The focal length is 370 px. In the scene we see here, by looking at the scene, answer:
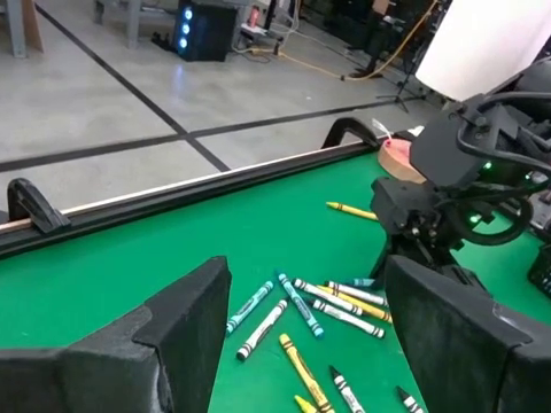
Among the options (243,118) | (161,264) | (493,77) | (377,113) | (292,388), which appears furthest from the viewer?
(377,113)

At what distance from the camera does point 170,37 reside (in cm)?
197.3

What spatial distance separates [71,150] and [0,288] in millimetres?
1087

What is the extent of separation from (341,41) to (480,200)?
299.7 centimetres

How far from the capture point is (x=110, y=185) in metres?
1.157

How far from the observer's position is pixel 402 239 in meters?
0.356

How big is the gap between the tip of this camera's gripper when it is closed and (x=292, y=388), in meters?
0.209

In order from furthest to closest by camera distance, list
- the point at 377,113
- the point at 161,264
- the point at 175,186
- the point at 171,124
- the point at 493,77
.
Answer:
the point at 377,113 → the point at 171,124 → the point at 493,77 → the point at 175,186 → the point at 161,264

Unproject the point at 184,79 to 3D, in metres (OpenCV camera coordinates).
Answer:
(-0.463, -0.642, 1.880)

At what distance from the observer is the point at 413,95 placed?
9.449ft

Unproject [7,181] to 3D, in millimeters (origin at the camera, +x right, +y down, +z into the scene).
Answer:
(-759, -70, 1037)

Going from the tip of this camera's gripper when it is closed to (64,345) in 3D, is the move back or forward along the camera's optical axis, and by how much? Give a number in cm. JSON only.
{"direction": "forward", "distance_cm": 14.1}

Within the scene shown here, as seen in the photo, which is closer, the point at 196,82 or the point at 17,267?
the point at 17,267

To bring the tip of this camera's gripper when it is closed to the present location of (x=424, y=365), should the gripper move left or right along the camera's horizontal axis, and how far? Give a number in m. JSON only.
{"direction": "right", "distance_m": 0.025}

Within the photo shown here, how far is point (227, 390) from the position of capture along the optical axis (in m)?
0.264

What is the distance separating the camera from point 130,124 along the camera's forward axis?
1.438 metres

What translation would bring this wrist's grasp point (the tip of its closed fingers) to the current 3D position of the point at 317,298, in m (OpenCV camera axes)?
(0.032, 0.071, 0.255)

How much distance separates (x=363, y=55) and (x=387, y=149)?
2.533 metres

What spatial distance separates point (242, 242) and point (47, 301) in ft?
0.599

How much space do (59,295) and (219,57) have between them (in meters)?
1.994

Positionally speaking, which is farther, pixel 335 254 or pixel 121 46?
pixel 121 46

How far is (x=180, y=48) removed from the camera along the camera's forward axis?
1.907 meters

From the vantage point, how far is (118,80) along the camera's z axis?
1684 millimetres

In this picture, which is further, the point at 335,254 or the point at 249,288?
the point at 335,254

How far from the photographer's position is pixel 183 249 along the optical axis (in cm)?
35.6

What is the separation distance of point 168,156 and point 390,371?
1.200 metres

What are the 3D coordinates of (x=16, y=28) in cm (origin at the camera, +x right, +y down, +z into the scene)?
(-102.9, -70.9, 145.8)
